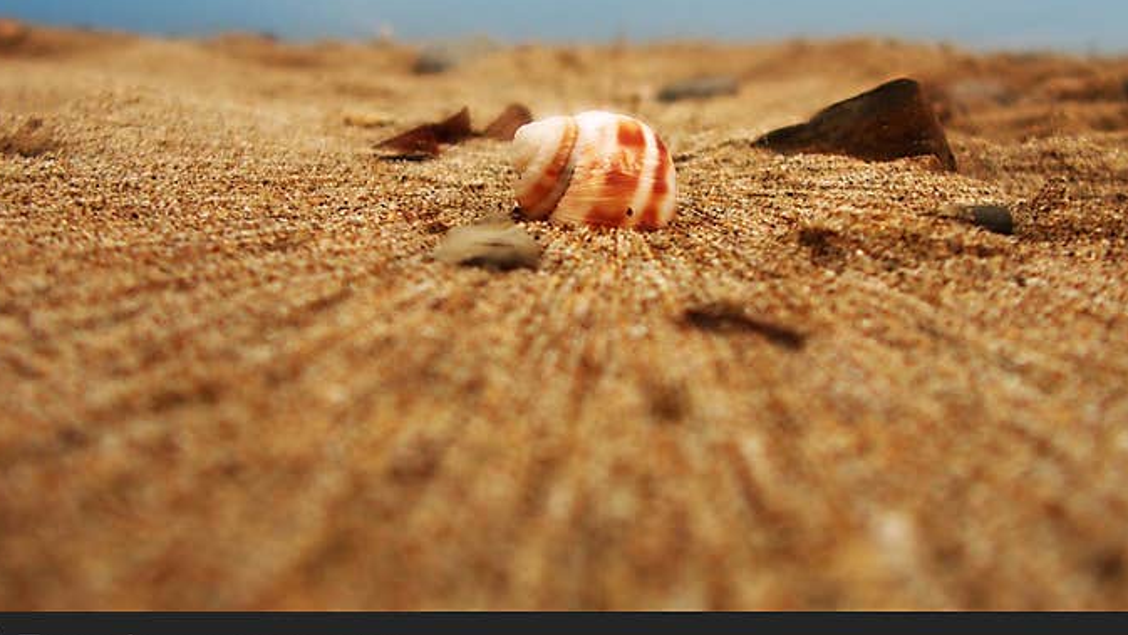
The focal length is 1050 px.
the sea shell at (594, 171) depth (from camera) - 0.150 m
the brown pebble at (870, 128) depth (from camera) - 0.196 m
the small pebble at (743, 324) depth (from camera) - 0.116 m
